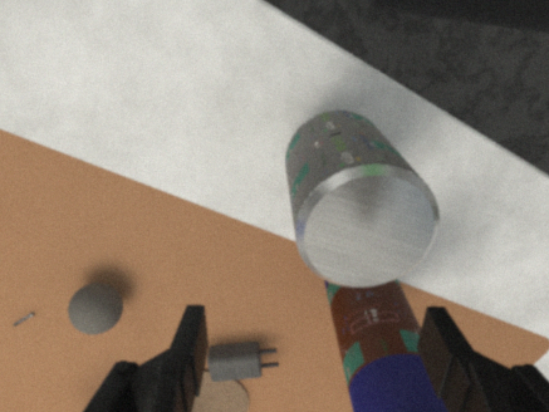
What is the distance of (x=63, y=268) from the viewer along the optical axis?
0.339 meters

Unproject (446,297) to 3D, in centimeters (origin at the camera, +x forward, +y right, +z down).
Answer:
(36.7, 15.8, 8.4)

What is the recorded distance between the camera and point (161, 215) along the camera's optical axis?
1.045 ft

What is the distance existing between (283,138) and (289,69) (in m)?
0.048

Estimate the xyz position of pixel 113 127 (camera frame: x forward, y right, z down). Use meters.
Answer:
(0.285, -0.115, -0.056)

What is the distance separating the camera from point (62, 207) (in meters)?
0.313

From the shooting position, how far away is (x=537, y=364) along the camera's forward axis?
1.352 feet

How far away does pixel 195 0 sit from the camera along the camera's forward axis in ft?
0.824

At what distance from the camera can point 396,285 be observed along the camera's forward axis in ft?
1.003

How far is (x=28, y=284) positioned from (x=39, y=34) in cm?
21.0

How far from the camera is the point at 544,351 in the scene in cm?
40.3

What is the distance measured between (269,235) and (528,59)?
1.039 meters

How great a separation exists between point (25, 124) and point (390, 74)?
0.939 m

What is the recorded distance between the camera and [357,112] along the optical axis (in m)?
0.286

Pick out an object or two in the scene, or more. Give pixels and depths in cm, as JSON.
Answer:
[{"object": "coaster", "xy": [219, 405], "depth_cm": 42.1}, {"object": "bottle", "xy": [388, 374], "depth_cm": 22.8}, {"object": "can", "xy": [356, 202], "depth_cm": 19.5}, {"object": "charger", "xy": [238, 361], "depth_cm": 36.4}, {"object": "ball", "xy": [96, 308], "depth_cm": 31.4}]
